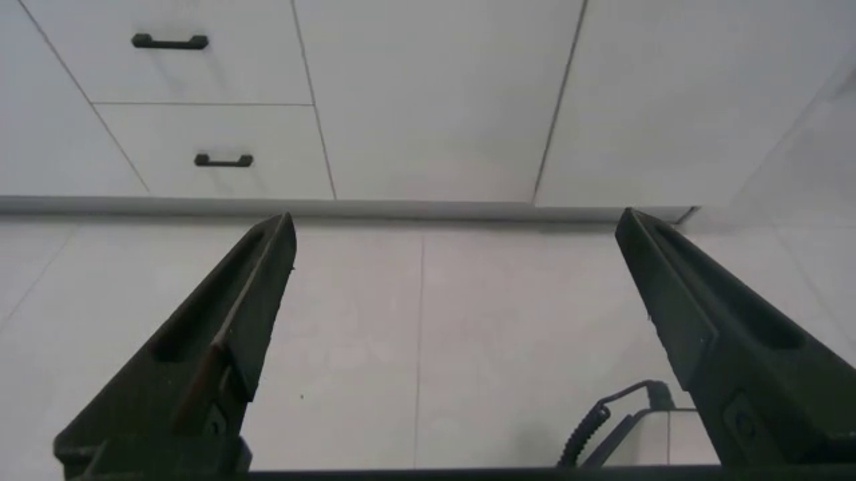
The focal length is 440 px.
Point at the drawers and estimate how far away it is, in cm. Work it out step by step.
Position in the image: (201, 120)
Edge pixels: (127, 152), (321, 152)
Span in the image = 321 − 127 = 194 px
True span ≈ 35.0 cm
Distance from the camera = focal length × true span ÷ span in the image = 440 × 35.0 ÷ 194 = 79.4 cm
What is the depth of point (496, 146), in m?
0.757
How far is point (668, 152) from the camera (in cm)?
76.0
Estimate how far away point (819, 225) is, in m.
0.995
